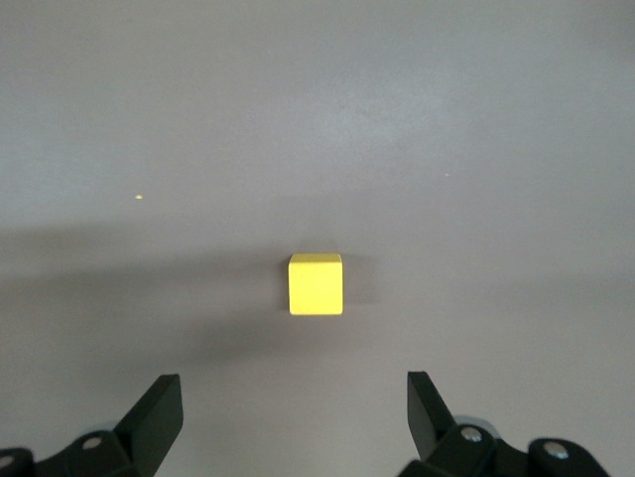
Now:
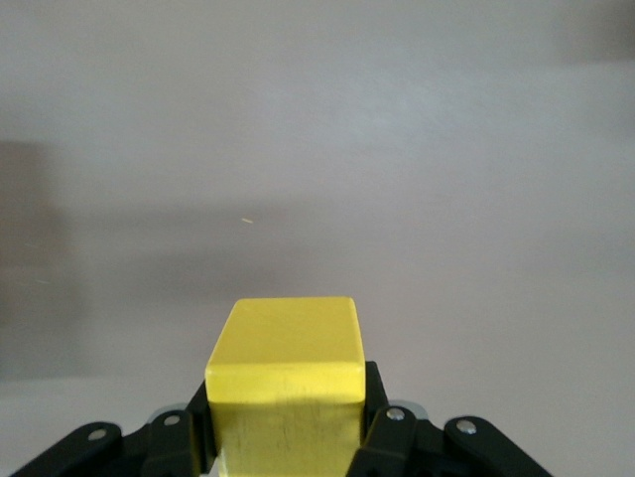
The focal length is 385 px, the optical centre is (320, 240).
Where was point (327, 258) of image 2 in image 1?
[247, 245]
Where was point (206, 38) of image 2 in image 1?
out of view
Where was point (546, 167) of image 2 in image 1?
[532, 101]
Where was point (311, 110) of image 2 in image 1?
[207, 42]
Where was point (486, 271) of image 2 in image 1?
[466, 250]
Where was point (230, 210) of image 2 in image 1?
[111, 186]
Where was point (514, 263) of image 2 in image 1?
[503, 237]
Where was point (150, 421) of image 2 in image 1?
on the gripper
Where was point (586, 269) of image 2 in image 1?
[602, 239]
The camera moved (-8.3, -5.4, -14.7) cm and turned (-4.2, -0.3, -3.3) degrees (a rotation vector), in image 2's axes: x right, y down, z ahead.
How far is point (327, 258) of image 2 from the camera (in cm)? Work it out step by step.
In image 1: (247, 245)
Lens distortion: small
Without the rotation = (247, 245) rotated by (4.2, 0.3, 3.3) degrees = (250, 213)
Parallax in x = 250 - 327 = -77 px
Pixels from centre = 250 - 320 = -70 px
Depth = (focal length * move right - pixels from centre * move ahead) / parallax = (385 * (-8.3) - (-70) * (-14.7)) / (-77) = (-3195.5 - 1029) / (-77) = -4224.5 / (-77) = 54.9 cm
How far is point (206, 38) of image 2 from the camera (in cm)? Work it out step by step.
In image 1: out of view, so can't triangulate
Estimated depth ≈ 48.4 cm
